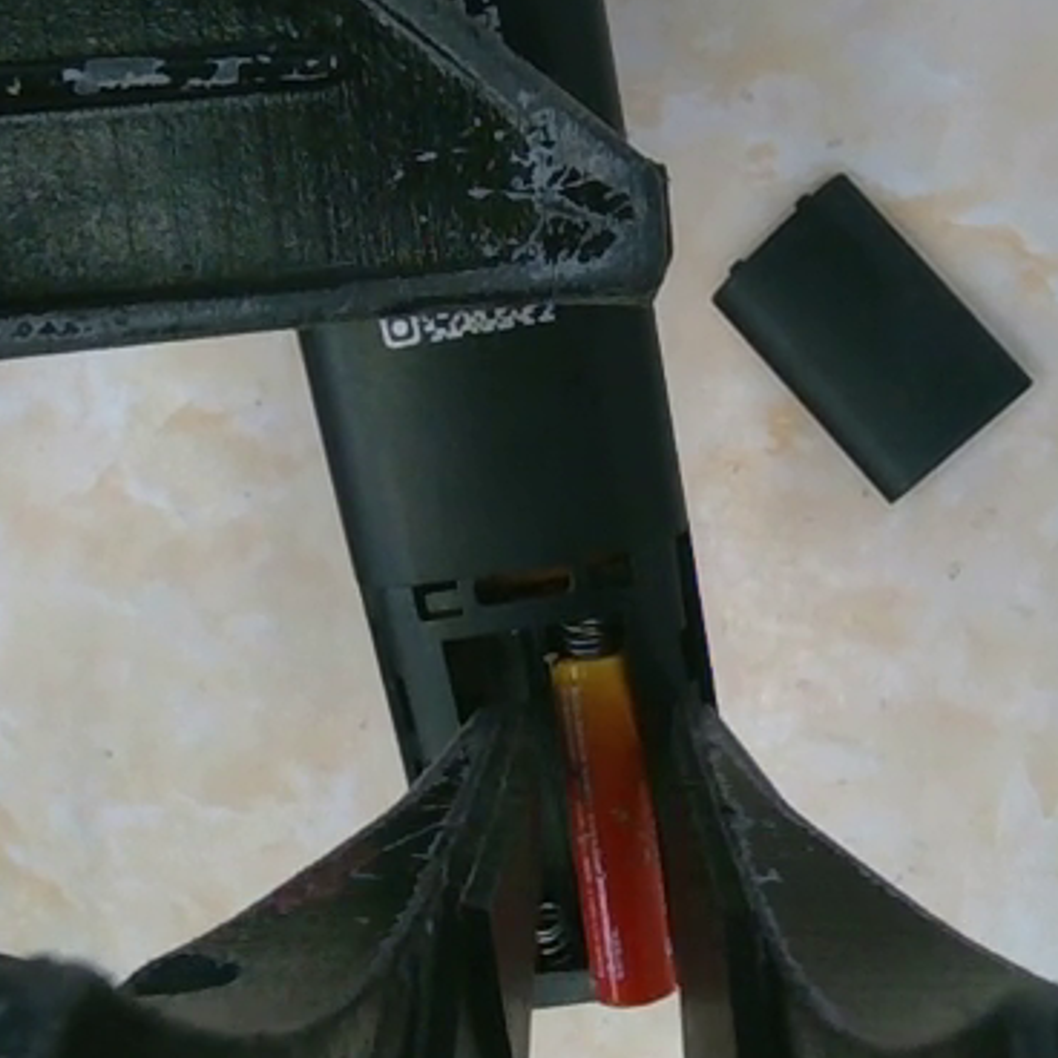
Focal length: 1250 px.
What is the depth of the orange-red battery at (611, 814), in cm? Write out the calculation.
True span ~ 4.7 cm
Edges: (586, 625), (637, 1004)
Span in the image = sqrt((637 - 586)**2 + (1004 - 625)**2) = 382 px
Distance = focal length * true span / span in the image = 1250 * 4.7 / 382 = 15.4 cm
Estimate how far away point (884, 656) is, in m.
0.29
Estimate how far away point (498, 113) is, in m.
0.12
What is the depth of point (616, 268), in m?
0.12
